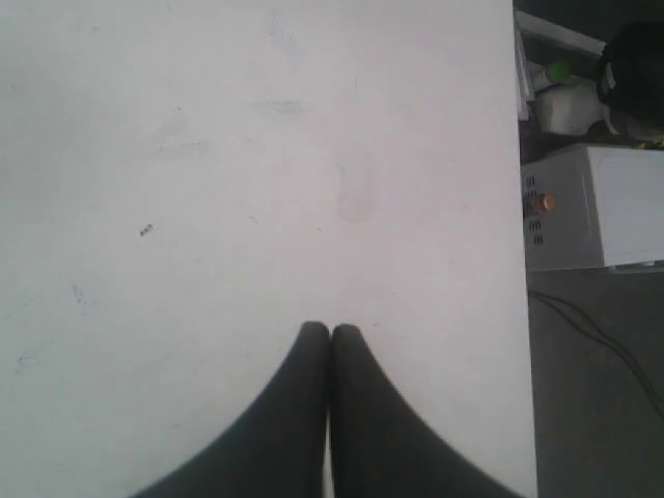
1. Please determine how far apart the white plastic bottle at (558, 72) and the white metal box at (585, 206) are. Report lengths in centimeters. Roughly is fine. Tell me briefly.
About 43 cm.
